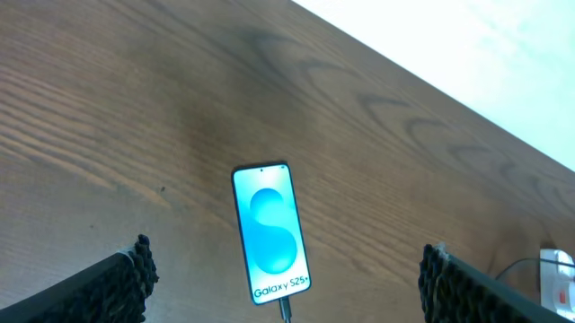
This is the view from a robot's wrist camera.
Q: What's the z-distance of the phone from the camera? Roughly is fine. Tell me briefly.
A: That's 35 cm.
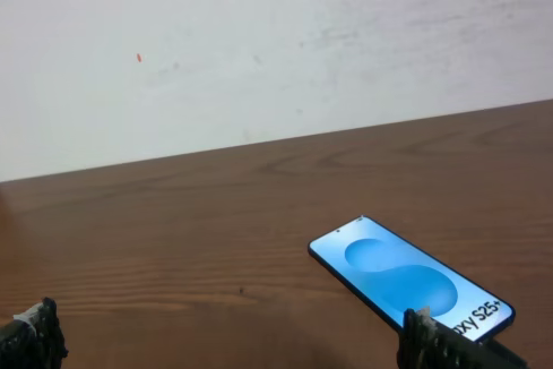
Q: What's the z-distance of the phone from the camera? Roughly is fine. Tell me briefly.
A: That's 30 cm.
